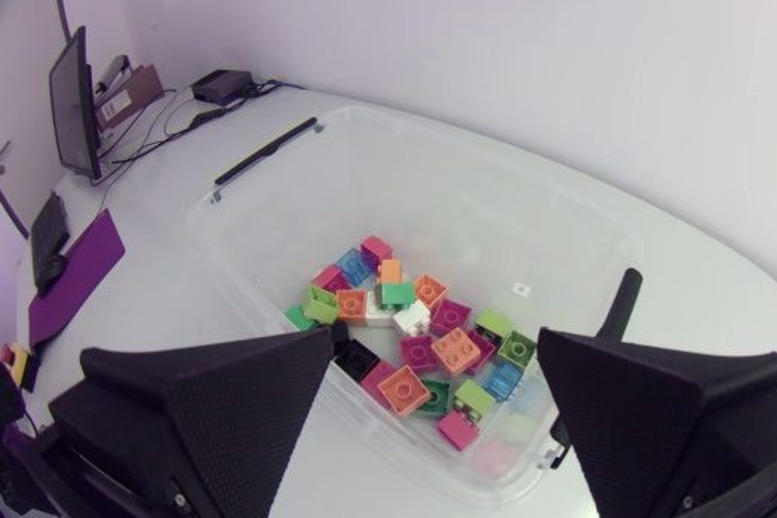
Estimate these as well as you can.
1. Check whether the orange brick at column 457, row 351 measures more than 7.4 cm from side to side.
no
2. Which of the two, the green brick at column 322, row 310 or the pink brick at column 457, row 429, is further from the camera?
the green brick
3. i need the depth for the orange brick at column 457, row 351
28.2 cm
